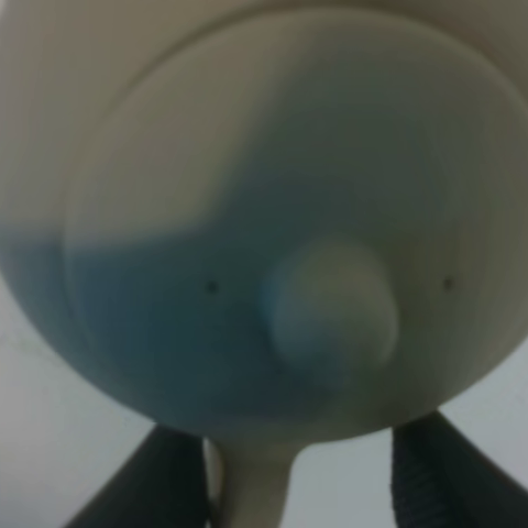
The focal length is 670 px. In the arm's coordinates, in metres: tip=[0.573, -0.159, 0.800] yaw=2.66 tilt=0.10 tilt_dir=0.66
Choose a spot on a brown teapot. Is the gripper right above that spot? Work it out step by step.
Brown teapot: pixel (278, 166)
Going straight down, the gripper lands at: (283, 431)
Gap right in the picture ≈ -0.003 m
Gap up in the picture ≈ 0.058 m
Picture right, in the arm's axes = (cos(yaw), sin(yaw)) = (cos(2.66), sin(2.66)) = (-0.886, 0.463)
Picture up, in the arm's axes = (-sin(yaw), cos(yaw)) = (-0.463, -0.886)
Move = gap right * picture right + gap up * picture up = -0.003 * (-0.886, 0.463) + 0.058 * (-0.463, -0.886) = (-0.024, -0.053) m
Goal = tip + move = (0.573, -0.159) + (-0.024, -0.053) = (0.549, -0.212) m
Distance to move = sqrt((-0.024)^2 + (-0.053)^2) = 0.058 m
Lined up (within 0.02 m)? 0.058 >= 0.02, so no
